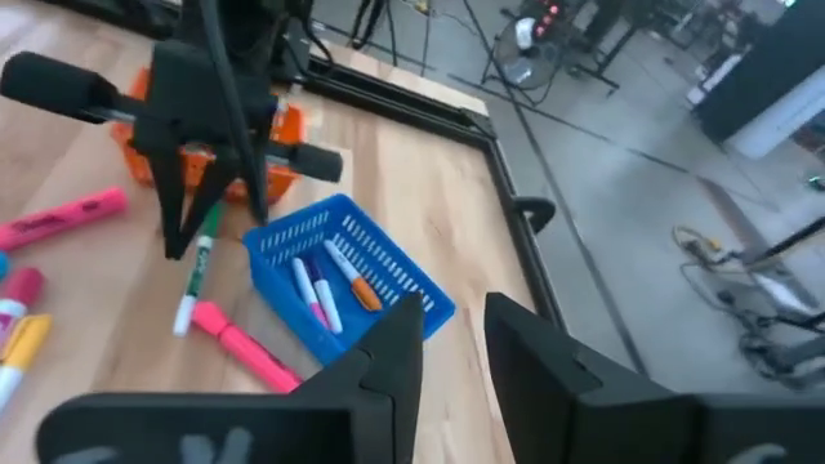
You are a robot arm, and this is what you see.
the green marker located at x=200, y=273 separation from fingertips (centimetres): 28.9
the blue tray located at x=290, y=232 distance to camera (centimetres): 35.3
the blue tray located at x=290, y=232 left/right of gripper: left
